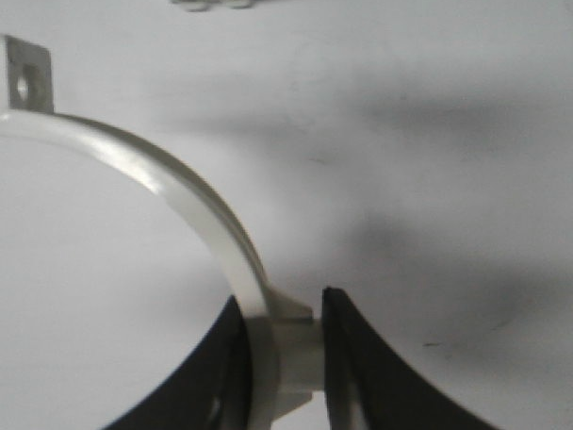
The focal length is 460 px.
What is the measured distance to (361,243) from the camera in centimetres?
20.0

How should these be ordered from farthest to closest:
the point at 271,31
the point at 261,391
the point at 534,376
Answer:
the point at 534,376
the point at 271,31
the point at 261,391

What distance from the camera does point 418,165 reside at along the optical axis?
0.195 meters

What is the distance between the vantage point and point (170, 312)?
203mm

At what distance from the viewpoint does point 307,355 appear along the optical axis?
84 millimetres

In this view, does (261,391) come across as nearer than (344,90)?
Yes

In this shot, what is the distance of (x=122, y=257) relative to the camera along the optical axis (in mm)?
199

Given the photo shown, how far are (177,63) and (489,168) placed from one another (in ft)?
0.447

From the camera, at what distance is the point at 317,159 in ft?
0.638

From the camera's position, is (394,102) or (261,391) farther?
(394,102)

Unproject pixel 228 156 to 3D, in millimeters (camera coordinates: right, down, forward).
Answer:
(-24, -25, 194)

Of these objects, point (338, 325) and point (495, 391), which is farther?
point (495, 391)

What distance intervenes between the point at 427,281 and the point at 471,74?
0.290ft

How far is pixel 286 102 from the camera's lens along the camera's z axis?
191mm

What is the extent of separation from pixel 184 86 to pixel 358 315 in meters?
0.131

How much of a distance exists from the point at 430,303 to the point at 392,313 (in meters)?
0.017

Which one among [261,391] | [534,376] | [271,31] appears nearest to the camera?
[261,391]

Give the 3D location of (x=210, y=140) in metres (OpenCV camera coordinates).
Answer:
(-0.032, -0.031, 0.193)

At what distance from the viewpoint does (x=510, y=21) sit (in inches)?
7.36

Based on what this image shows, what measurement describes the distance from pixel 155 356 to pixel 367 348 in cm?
14.7

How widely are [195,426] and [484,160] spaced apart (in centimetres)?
17.0

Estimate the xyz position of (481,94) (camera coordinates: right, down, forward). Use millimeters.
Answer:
(80, -49, 191)

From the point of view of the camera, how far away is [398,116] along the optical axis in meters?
0.192
